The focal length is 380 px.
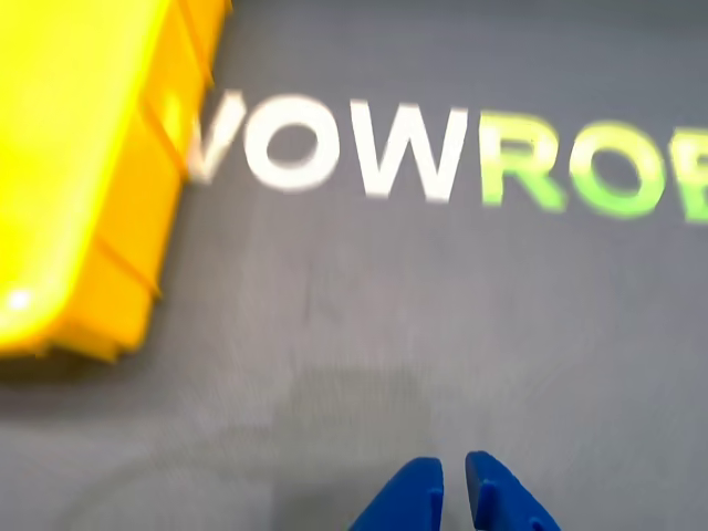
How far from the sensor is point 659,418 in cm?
14.1

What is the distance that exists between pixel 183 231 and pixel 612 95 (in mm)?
225

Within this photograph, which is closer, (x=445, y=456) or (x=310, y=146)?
(x=445, y=456)

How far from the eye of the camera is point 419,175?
0.594ft

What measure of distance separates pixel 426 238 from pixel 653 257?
98mm

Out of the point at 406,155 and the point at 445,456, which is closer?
the point at 445,456

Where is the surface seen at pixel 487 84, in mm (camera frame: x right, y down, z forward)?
(71, -97, 201)

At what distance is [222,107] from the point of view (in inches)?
7.56

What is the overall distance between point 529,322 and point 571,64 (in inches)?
5.89

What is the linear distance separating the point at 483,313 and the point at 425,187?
0.063 m

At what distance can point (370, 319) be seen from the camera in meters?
0.156

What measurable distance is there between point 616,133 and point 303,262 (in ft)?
0.548

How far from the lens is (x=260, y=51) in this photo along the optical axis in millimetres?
210

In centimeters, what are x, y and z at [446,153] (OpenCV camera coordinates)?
(4.5, -5.7, 18.5)

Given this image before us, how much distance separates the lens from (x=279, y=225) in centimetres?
17.2

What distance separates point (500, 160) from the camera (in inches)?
7.24

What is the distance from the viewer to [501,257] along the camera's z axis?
0.545ft

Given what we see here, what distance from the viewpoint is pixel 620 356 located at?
150mm

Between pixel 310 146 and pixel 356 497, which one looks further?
pixel 310 146

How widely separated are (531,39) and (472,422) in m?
0.207

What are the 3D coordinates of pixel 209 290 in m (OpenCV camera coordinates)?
(-0.059, 0.008, 0.160)
